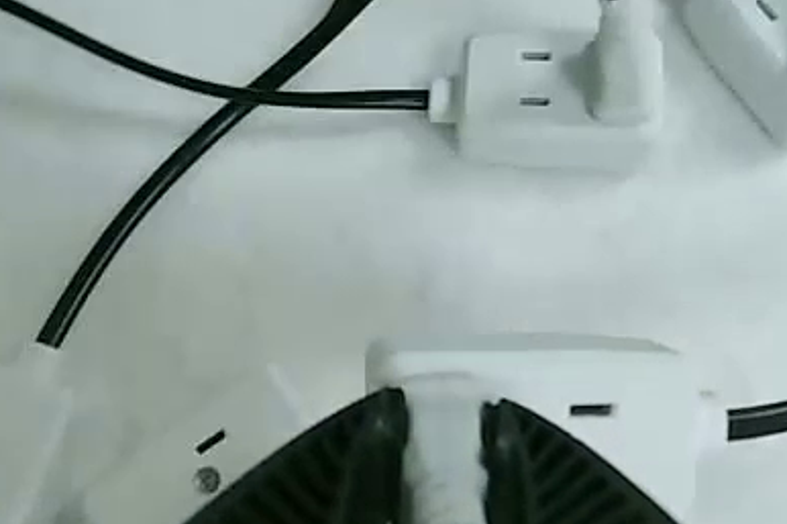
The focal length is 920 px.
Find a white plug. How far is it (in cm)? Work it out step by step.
Location: (547, 98)
Edges: (435, 81), (661, 81)
Size in pixels = 661 - 435 = 226 px
Real size ≈ 5.6 cm
Depth = focal length · real size / size in pixels = 920 · 5.6 / 226 = 22.8 cm
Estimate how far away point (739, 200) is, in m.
0.24
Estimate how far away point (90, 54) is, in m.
0.24
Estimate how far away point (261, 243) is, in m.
0.23
